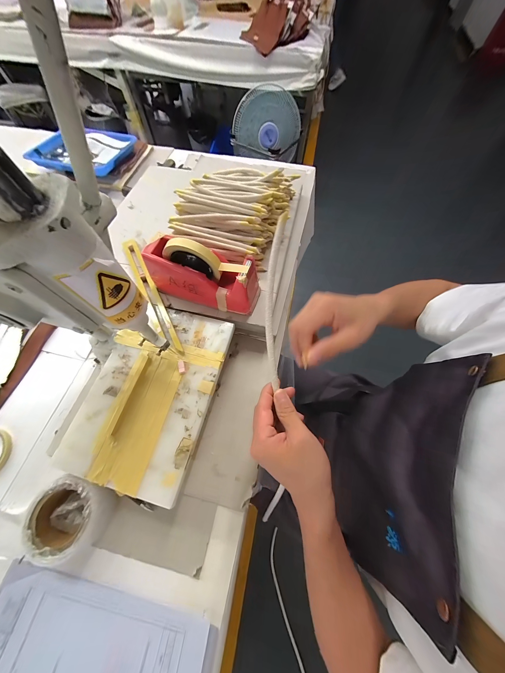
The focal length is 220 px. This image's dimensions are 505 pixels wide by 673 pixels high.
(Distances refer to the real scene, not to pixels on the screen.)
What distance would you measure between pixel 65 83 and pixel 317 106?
187.1 centimetres

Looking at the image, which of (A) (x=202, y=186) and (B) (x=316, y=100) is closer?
(A) (x=202, y=186)

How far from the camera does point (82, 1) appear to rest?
1125 millimetres

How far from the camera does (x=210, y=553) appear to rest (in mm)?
326

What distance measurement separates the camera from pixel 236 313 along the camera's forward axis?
1.397 feet

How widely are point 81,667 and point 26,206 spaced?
53.2 cm

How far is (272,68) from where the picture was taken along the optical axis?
1.210 m

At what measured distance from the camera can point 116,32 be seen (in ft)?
3.755

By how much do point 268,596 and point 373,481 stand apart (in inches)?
41.89

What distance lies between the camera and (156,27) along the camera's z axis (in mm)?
1189

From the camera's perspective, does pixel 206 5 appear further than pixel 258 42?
Yes

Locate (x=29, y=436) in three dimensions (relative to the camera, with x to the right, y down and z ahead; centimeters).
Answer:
(-40.4, 18.2, 40.0)

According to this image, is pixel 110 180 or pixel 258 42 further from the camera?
pixel 258 42

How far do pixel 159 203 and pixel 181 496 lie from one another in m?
0.635

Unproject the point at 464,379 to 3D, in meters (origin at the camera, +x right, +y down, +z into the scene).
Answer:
(0.231, 0.047, 0.239)

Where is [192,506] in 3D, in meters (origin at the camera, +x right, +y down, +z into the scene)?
(-0.096, 0.271, 0.350)

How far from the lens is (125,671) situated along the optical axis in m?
0.280

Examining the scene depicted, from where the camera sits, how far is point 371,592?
280 mm

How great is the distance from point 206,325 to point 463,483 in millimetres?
383

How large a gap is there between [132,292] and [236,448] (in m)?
0.298

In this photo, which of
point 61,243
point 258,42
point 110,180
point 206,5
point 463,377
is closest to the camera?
point 61,243

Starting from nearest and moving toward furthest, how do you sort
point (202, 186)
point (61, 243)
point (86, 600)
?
point (61, 243) → point (86, 600) → point (202, 186)

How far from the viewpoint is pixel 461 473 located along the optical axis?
0.193 metres
